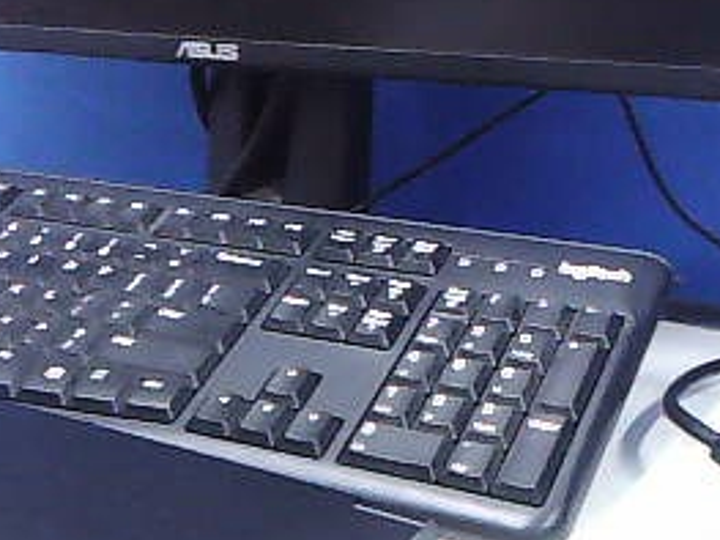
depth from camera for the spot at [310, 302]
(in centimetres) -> around 50.5 cm
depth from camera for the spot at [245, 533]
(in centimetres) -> around 36.8 cm
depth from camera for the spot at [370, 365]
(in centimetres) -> around 47.1 cm
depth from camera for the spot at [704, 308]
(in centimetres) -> around 60.2 cm
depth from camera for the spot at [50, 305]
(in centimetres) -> around 53.4 cm
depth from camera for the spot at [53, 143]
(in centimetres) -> around 76.0 cm
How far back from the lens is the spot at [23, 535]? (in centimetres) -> around 37.2 cm
